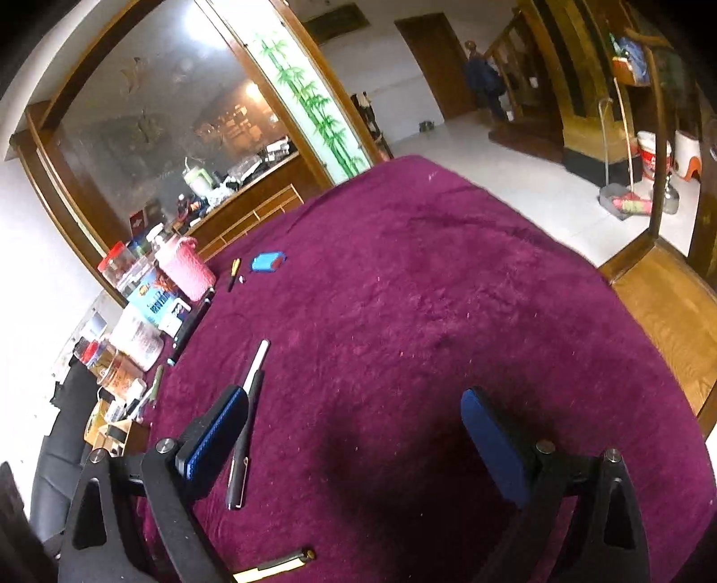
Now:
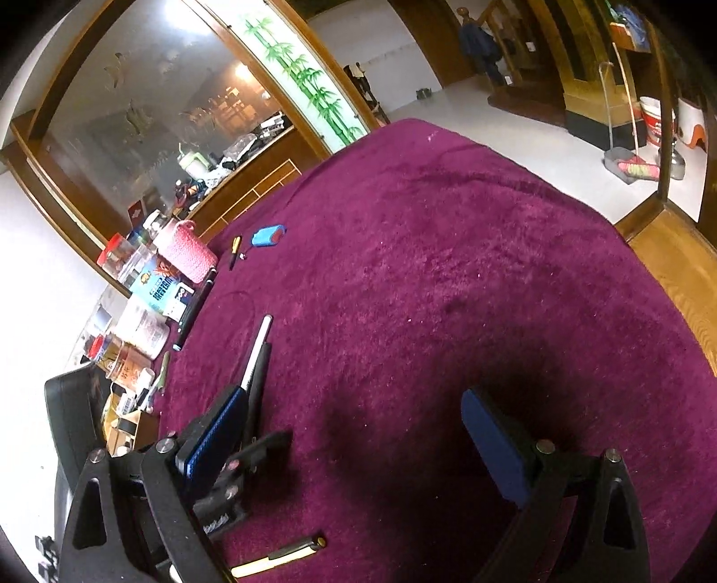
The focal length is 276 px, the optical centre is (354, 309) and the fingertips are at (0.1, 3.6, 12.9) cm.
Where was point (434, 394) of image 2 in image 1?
[422, 422]
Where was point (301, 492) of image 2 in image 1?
[292, 508]
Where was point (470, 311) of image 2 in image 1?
[458, 348]
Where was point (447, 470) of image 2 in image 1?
[433, 491]
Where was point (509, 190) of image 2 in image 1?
[501, 235]
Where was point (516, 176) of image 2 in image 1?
[509, 221]
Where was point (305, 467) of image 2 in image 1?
[297, 485]
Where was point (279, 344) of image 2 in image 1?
[275, 370]
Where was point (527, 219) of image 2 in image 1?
[515, 263]
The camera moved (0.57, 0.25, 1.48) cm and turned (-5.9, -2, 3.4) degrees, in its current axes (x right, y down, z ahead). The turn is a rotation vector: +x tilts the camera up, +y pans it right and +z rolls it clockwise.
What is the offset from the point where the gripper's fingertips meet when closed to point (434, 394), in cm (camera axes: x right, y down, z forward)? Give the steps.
In image 1: (422, 422)
Lens distortion: small
Without the rotation = (422, 422) rotated by (5.9, 2, -3.4) degrees = (435, 387)
Disparity in y = 387 - 394 = -7 px, too small to triangulate
Depth by eye: about 14.5 cm
Right of the camera: about 4.5 cm
Down from the camera: about 4.8 cm
From the fingertips = (right, down, depth) - fingertips = (4.5, 4.8, 14.5) - (0.1, 3.6, 12.9) = (4.4, 1.2, 1.6) cm
Would closing now pinch that exact spot? maybe
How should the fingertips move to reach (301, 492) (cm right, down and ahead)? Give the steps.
In image 1: (292, 508)
Lens distortion: too large to triangulate
Depth by eye: about 14.7 cm
Right of the camera: about -3.4 cm
Down from the camera: about 11.8 cm
From the fingertips = (right, down, depth) - fingertips = (-3.4, 11.8, 14.7) - (0.1, 3.6, 12.9) = (-3.5, 8.2, 1.8) cm
Would closing now pinch that exact spot? no
